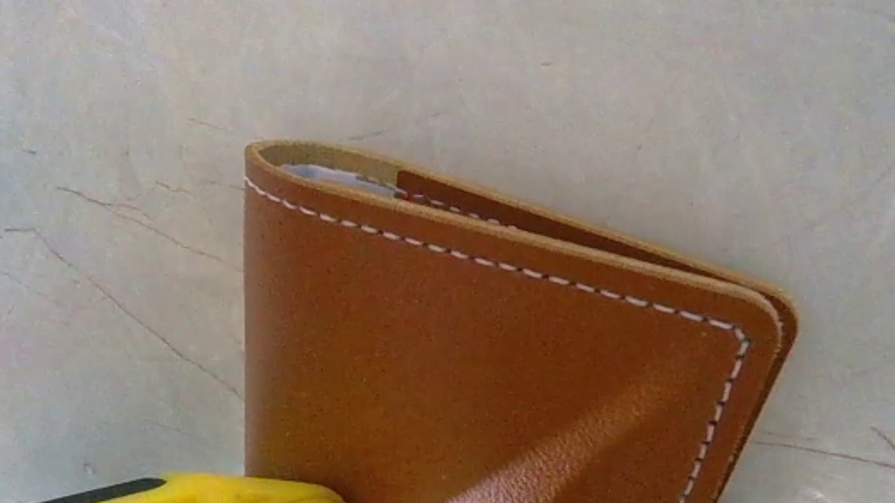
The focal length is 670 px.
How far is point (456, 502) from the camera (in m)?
0.096
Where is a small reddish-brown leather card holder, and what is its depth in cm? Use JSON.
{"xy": [541, 384], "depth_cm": 8.2}
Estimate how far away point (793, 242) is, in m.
0.082
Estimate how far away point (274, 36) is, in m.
0.102
